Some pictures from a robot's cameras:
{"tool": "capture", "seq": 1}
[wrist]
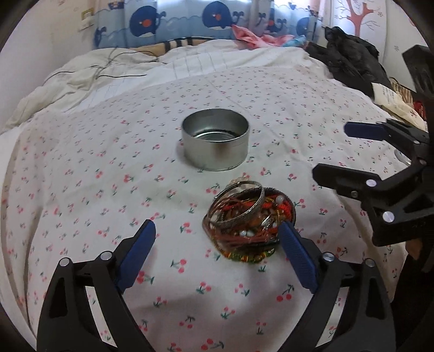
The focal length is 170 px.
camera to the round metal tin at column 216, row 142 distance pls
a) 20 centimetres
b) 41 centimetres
a
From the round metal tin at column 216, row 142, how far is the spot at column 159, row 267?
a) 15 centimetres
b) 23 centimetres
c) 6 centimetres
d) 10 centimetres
a
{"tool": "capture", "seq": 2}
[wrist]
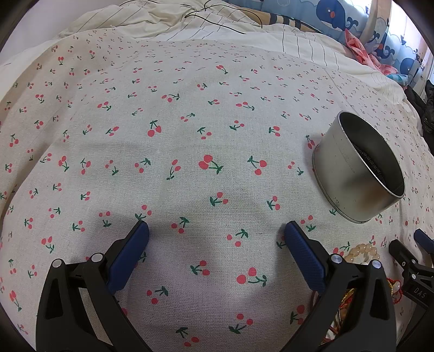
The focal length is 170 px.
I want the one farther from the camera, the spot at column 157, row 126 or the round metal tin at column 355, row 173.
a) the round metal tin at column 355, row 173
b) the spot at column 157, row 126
b
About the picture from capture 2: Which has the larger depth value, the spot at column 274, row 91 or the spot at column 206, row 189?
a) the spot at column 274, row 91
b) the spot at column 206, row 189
a
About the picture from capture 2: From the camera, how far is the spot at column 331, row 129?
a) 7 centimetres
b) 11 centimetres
b
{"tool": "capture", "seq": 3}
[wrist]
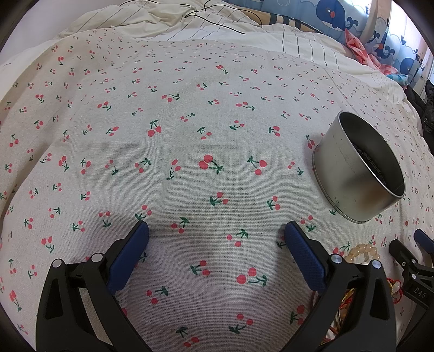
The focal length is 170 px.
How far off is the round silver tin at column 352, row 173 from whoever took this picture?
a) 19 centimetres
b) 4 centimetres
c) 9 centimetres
c
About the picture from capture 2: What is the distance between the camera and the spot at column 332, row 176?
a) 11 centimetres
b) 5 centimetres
a
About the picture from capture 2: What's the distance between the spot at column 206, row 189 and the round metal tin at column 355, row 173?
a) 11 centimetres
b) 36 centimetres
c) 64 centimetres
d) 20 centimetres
a
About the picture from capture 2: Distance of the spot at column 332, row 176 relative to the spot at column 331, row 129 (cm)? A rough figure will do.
4 centimetres.
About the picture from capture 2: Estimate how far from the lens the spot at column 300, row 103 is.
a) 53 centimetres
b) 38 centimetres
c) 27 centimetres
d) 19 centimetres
d
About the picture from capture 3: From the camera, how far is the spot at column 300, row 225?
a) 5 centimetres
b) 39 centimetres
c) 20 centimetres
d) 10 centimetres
d
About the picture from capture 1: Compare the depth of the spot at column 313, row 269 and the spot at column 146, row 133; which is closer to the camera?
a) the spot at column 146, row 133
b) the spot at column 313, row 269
b
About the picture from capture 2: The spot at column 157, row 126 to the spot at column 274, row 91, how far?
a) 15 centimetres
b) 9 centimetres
a
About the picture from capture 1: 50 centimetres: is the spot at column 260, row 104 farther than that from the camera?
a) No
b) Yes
a
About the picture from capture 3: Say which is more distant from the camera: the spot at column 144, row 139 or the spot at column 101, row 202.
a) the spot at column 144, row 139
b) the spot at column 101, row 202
a
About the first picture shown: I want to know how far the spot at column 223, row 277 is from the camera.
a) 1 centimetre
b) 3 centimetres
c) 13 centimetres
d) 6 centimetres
c
